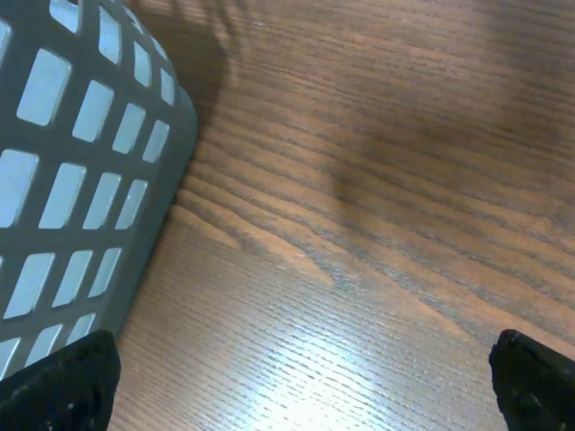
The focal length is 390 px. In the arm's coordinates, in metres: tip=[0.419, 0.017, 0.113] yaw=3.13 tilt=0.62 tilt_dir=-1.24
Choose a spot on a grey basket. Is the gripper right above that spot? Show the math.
Grey basket: pixel (52, 156)
Where the gripper would land: (347, 305)
Offset right in the image: about -0.084 m
Offset up in the image: about 0.056 m
Image right, in the arm's axes = (cos(yaw), sin(yaw)) = (cos(3.13), sin(3.13)) = (-1.000, 0.012)
Image up, in the arm's axes = (-sin(yaw), cos(yaw)) = (-0.012, -1.000)
Move = offset right * image right + offset up * image up = -0.084 * (-1.000, 0.012) + 0.056 * (-0.012, -1.000) = (0.083, -0.057) m
Target = tip + move = (0.419, 0.017) + (0.083, -0.057) = (0.502, -0.040) m
Length of the move = sqrt(0.083^2 + (-0.057)^2) = 0.101 m
Lined up (within 0.02 m)? 0.101 >= 0.02, so no
